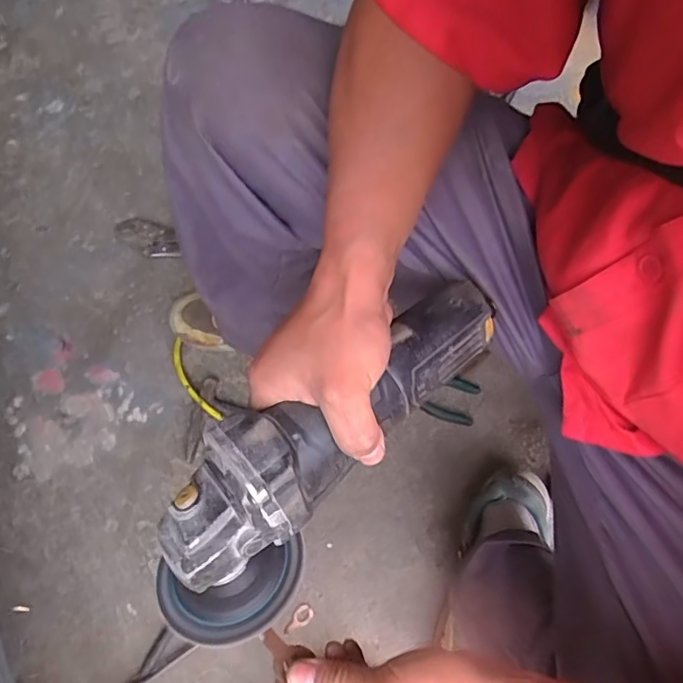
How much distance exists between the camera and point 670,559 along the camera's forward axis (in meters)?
0.351

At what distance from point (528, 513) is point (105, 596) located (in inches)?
22.40

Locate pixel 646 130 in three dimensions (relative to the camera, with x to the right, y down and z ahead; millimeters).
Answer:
(140, -97, 242)

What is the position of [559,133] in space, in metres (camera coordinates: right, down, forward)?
(0.176, -0.168, 0.427)

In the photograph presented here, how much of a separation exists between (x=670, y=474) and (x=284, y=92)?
0.366m

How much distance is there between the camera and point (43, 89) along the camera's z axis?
0.926m

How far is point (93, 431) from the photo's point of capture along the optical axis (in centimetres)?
77.3

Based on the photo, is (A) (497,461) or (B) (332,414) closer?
(B) (332,414)

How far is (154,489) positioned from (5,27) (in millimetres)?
898

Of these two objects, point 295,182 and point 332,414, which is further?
point 295,182

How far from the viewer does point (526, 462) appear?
2.513 ft

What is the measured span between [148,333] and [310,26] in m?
0.567

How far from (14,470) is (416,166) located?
736 millimetres

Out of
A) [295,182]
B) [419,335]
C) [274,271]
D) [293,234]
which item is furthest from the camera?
[274,271]

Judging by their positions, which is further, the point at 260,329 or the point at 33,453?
the point at 33,453

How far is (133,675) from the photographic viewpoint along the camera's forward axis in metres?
0.677

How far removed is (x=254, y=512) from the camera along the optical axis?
0.286 metres

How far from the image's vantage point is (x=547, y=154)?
41.4cm

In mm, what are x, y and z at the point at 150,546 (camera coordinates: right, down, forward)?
(-269, 289, 746)

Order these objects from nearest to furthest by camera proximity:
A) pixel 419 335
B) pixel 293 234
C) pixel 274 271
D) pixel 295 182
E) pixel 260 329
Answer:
pixel 419 335 → pixel 295 182 → pixel 293 234 → pixel 274 271 → pixel 260 329

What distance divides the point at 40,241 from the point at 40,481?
1.233ft

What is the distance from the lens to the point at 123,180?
0.894 metres

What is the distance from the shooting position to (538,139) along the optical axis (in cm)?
41.5
